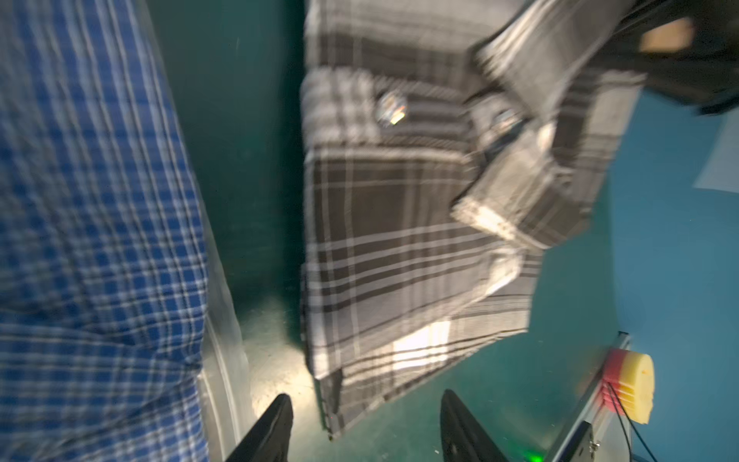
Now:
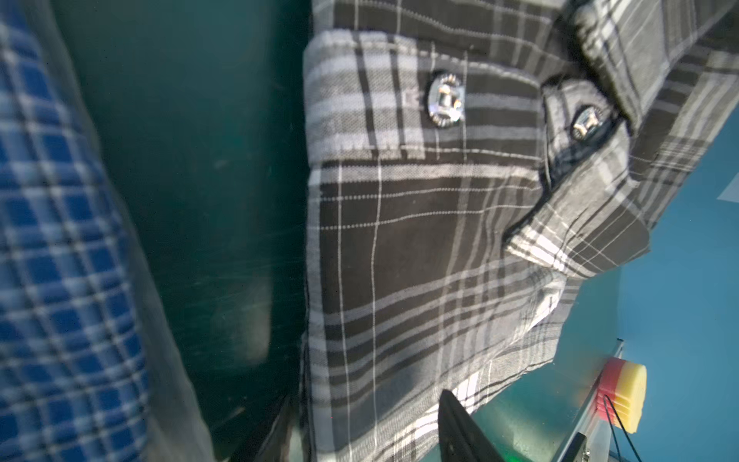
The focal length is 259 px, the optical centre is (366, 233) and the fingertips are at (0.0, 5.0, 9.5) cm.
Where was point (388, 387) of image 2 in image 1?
[364, 307]
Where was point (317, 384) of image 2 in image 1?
[312, 296]
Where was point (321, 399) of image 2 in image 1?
[316, 307]
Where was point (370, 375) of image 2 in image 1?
[350, 293]
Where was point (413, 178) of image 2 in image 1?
[372, 156]
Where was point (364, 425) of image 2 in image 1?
[346, 332]
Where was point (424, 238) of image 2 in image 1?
[384, 199]
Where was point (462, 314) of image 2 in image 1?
[422, 263]
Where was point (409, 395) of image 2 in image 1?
[382, 319]
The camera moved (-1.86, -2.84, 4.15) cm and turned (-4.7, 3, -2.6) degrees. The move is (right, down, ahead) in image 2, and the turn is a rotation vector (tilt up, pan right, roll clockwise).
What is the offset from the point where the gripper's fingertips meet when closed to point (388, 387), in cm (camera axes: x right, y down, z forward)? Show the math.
Match in image 1: (364, 307)
Lens distortion: small
Without the rotation = (364, 307) rotated by (4.7, -3, 2.6) degrees = (348, 284)
Parallax in y = 284 - 387 = -103 px
Pixels from centre = 284 - 233 = 51 px
Depth = (focal length * move down - pixels from centre * move ahead) / parallax = (259 * (-2.84) - 51 * 4.15) / (-103) = (-735.56 - 211.65) / (-103) = -947.21 / (-103) = 9.2 cm
Right of the camera ~ 0.8 cm
Down from the camera ~ 5.1 cm
Offset = (right, down, depth) - fingertips = (0.8, 5.1, 9.2) - (0.0, 5.0, 9.5) = (0.8, 0.1, -0.3) cm
If I closed now, would that point be between the fingertips? yes
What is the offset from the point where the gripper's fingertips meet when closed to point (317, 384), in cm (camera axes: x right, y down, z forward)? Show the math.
Match in image 1: (312, 296)
Lens distortion: small
Without the rotation = (312, 296) rotated by (4.7, -3, 2.6) degrees = (296, 272)
Parallax in y = 272 - 384 = -112 px
Pixels from centre = 272 - 233 = 39 px
Depth = (focal length * move down - pixels from centre * move ahead) / parallax = (259 * (-2.84) - 39 * 4.15) / (-112) = (-735.56 - 161.85) / (-112) = -897.41 / (-112) = 8.0 cm
Right of the camera ~ -1.5 cm
Down from the camera ~ 4.4 cm
Offset = (right, down, depth) - fingertips = (-1.5, 4.4, 8.0) - (0.0, 5.0, 9.5) = (-1.5, -0.6, -1.5) cm
If I closed now, would that point be between the fingertips? maybe
